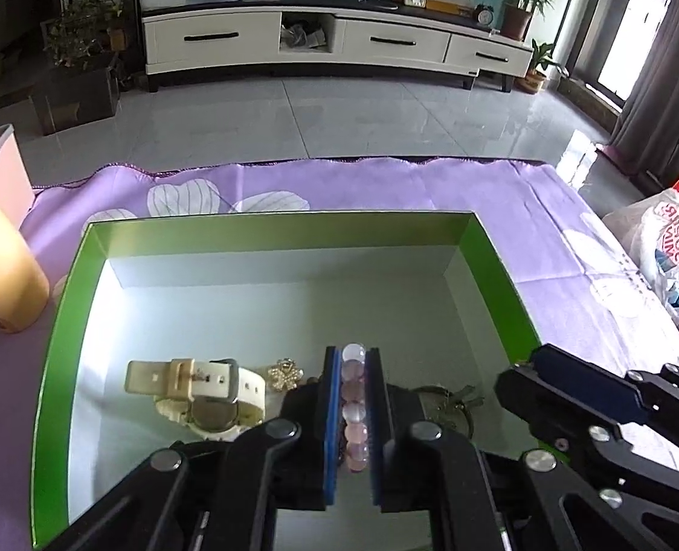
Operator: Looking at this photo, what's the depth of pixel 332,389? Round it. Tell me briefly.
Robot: In camera coordinates, pixel 332,389 has a depth of 4 inches.
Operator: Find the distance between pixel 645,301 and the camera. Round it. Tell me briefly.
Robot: Judging by eye, pixel 645,301 is 13 inches from the camera.
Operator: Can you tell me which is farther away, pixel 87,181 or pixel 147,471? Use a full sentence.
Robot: Seen from the camera, of pixel 87,181 and pixel 147,471 the further one is pixel 87,181.
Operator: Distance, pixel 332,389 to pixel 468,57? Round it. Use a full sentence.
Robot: Pixel 468,57 lies at a distance from pixel 332,389 of about 81 inches.
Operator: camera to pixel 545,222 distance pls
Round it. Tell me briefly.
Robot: Pixel 545,222 appears at a camera distance of 15 inches.
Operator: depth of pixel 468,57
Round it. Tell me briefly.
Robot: Pixel 468,57 sits 65 inches from the camera.
